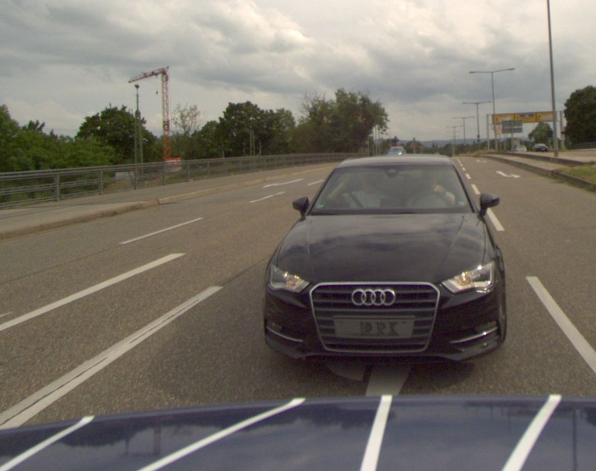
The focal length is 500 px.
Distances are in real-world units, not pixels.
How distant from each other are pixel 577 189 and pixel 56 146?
7969cm

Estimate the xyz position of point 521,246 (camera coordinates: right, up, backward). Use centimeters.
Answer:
(341, -20, -717)

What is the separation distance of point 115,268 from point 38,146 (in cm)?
7771

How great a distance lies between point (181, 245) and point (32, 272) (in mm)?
2230

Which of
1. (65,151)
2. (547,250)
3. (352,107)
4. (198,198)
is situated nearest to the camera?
(547,250)

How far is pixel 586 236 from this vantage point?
7.58 m

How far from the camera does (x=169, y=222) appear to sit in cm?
1304

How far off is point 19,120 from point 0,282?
81.7 metres

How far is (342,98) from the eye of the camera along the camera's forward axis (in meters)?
69.2

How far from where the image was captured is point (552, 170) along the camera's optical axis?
1853cm

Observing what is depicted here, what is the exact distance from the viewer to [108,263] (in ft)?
28.7

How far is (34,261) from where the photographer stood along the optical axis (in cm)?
958

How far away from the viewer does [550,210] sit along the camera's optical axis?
406 inches

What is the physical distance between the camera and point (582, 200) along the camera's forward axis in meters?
11.6

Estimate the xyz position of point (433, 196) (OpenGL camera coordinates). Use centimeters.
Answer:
(146, 41, -510)

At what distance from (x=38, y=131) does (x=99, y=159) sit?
10825 millimetres

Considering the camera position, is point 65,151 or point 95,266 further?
point 65,151

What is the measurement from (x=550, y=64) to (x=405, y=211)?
896 inches

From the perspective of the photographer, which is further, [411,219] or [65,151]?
[65,151]

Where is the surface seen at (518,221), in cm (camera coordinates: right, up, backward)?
(441, 24, -933)

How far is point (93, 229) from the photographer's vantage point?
1304 cm

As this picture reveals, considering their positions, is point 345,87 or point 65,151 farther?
point 65,151

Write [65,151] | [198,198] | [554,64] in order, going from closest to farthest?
[198,198] → [554,64] → [65,151]
